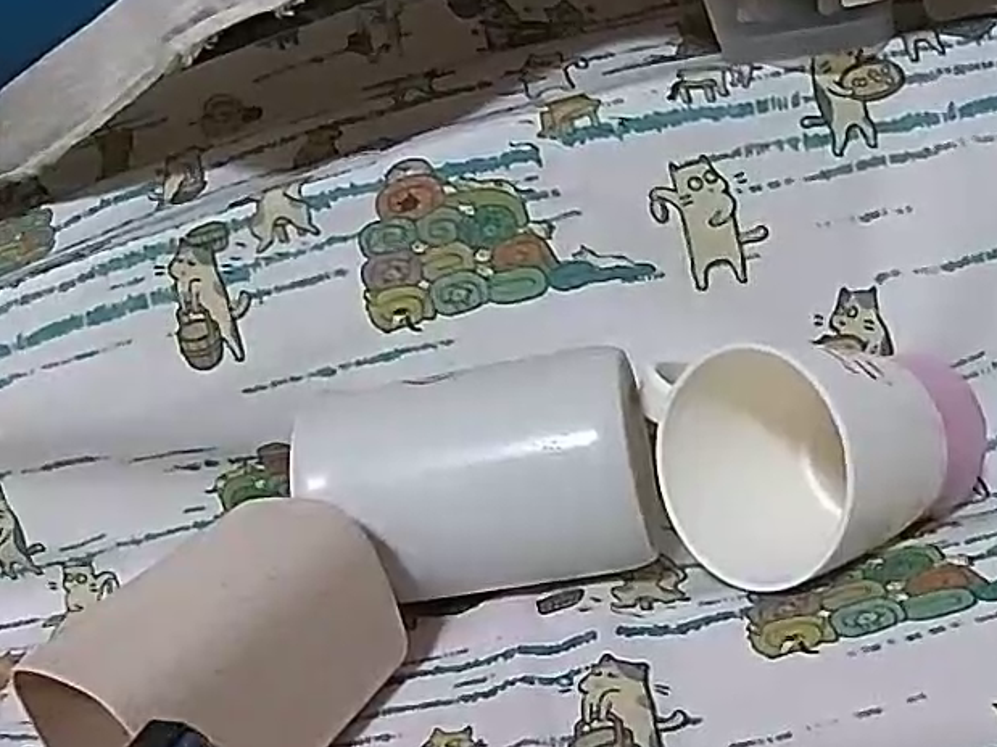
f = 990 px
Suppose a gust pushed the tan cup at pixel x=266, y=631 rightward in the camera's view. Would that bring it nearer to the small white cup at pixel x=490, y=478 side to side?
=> yes
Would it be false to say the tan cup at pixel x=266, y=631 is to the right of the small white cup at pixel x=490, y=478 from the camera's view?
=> yes
